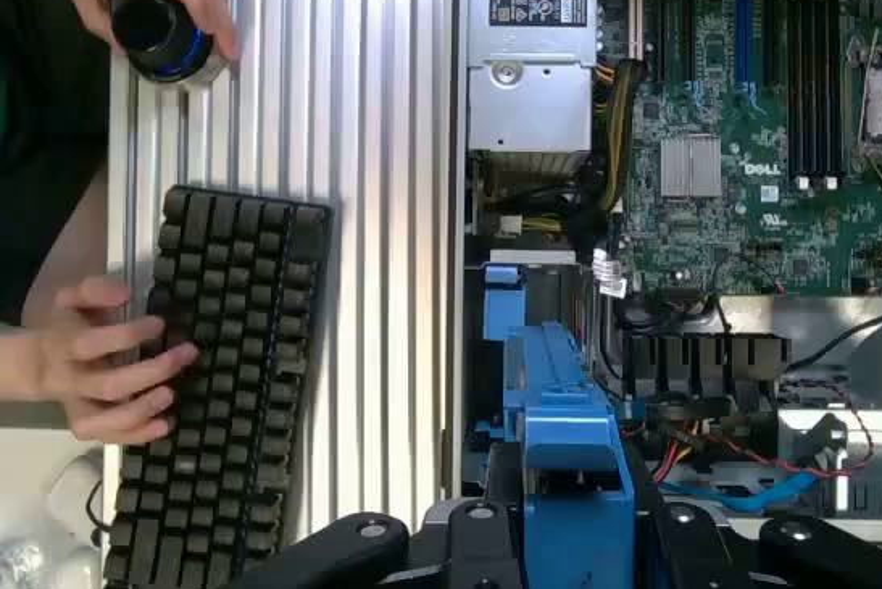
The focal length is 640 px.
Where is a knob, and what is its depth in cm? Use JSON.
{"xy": [163, 34], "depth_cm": 43.4}
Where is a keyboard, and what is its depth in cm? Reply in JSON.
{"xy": [212, 373], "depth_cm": 45.2}
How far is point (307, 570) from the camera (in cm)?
9.5
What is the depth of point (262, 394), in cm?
45.1
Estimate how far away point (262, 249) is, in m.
0.453
